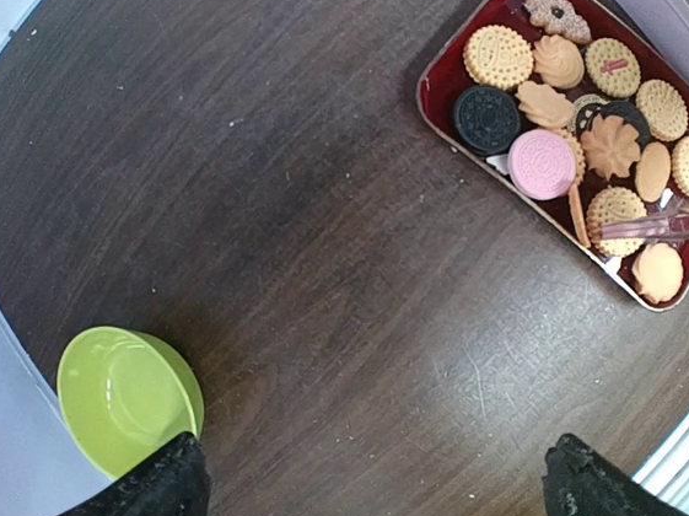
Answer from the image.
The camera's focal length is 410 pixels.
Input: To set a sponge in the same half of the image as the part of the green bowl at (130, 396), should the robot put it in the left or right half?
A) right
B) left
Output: B
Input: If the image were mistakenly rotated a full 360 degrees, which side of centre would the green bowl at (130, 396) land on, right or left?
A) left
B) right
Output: A
